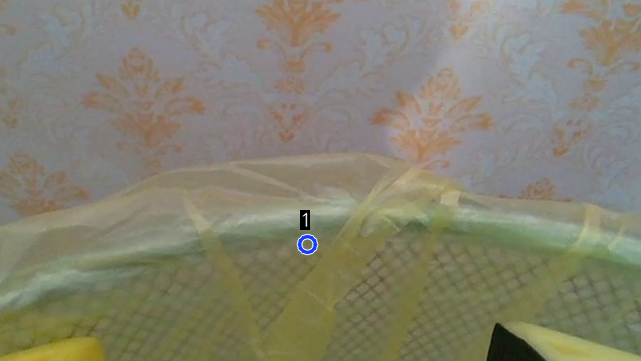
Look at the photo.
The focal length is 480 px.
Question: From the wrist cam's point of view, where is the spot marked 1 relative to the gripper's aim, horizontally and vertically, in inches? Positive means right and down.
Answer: [+0.1, -0.6]

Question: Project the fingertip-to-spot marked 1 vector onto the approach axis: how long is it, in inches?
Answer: 0.6

